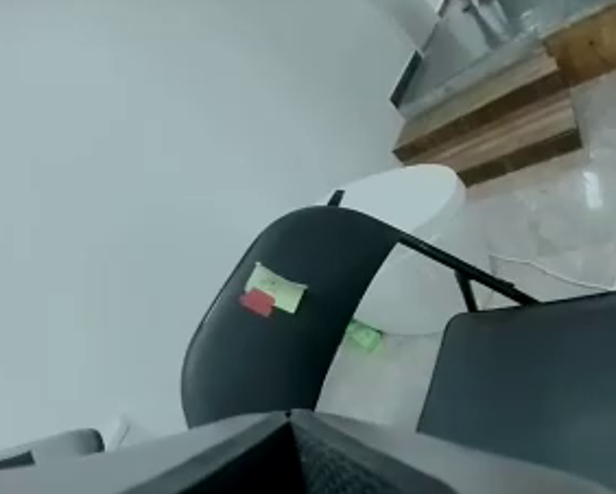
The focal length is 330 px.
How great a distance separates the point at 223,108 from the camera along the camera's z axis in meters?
1.365

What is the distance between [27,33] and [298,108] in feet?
4.149

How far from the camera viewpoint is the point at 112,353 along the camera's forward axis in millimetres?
949

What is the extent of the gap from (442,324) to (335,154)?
1.011 metres

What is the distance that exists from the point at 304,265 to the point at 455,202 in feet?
1.775

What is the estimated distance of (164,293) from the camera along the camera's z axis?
1088mm

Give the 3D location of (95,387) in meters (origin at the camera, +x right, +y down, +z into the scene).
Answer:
(-0.681, 0.455, 0.891)

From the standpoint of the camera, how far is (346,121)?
179.0 centimetres

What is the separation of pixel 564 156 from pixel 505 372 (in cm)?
115.2

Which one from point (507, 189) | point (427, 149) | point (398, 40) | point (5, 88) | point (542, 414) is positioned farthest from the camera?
point (398, 40)

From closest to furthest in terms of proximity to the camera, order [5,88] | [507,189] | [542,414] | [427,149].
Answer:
[542,414], [5,88], [507,189], [427,149]

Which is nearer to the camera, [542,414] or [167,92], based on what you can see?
[542,414]

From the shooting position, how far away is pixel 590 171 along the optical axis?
39.63 inches

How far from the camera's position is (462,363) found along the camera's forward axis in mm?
540

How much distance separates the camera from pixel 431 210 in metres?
0.834

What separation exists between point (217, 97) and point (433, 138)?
46.75 inches

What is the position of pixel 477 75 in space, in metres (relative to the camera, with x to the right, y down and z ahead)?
(0.971, -0.974, 1.667)

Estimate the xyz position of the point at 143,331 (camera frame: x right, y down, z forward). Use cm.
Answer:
(-55.6, 28.6, 101.9)

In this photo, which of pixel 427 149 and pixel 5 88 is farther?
pixel 427 149

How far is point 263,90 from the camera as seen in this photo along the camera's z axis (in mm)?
1506

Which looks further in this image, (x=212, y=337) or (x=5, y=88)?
(x=5, y=88)

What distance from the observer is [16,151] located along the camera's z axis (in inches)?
34.14

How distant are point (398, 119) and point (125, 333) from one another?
1.994 m
